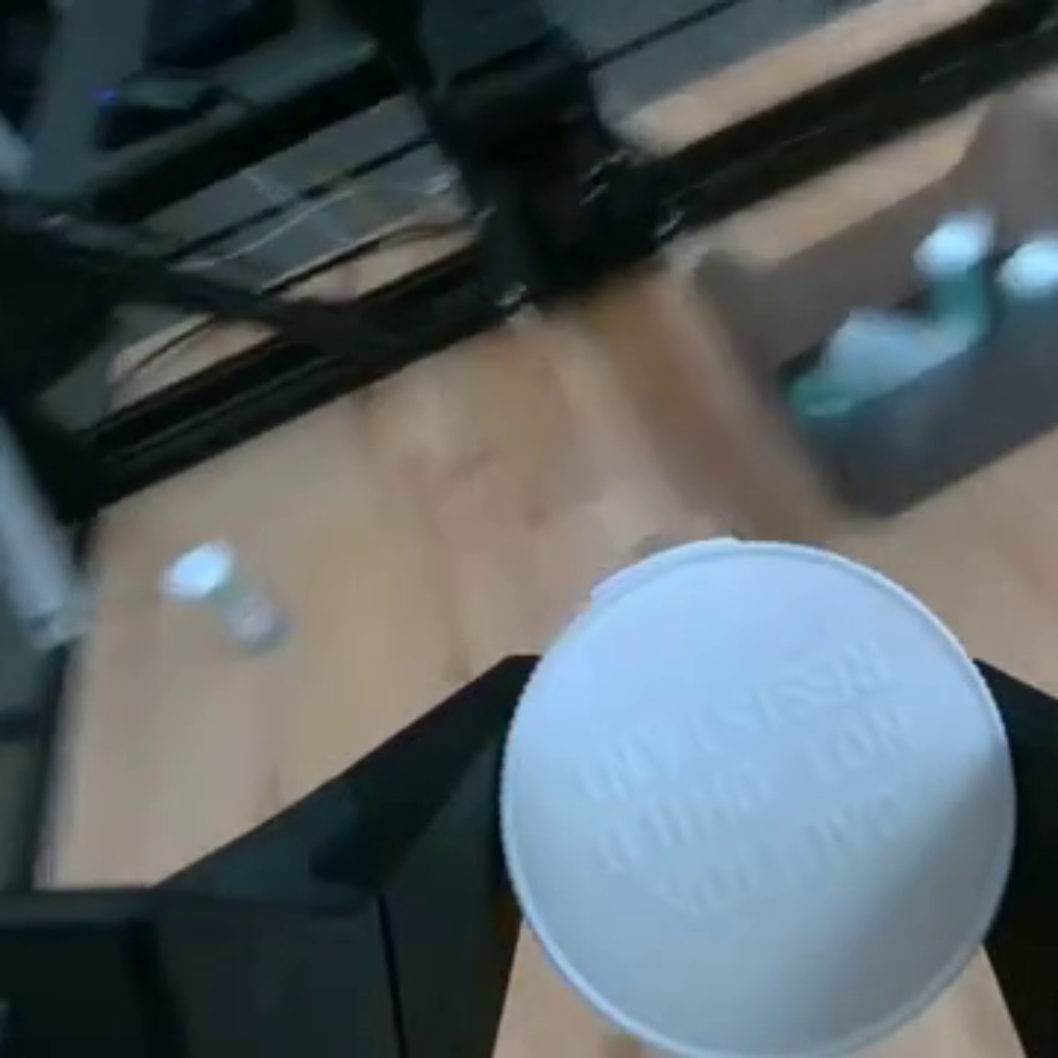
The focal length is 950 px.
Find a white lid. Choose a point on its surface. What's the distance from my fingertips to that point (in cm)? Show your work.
Where the fingertips would meet: pixel (752, 690), depth ≈ 10.9 cm
White lid: pixel (759, 794), depth ≈ 8.1 cm
Ahead = object depth − fingertip depth = 8.1 − 10.9 = -2.8 cm
Right of the fingertips ≈ -0.2 cm
Down from the fingertips ≈ 0.4 cm
Total distance = √(ahead² + right² + down²) = √((-2.8)² + (-0.2)² + 0.4²) = 2.8 cm
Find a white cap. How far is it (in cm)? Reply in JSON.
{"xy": [1038, 268], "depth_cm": 40.3}
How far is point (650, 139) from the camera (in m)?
0.687
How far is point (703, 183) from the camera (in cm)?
60.9
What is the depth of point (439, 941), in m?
0.069
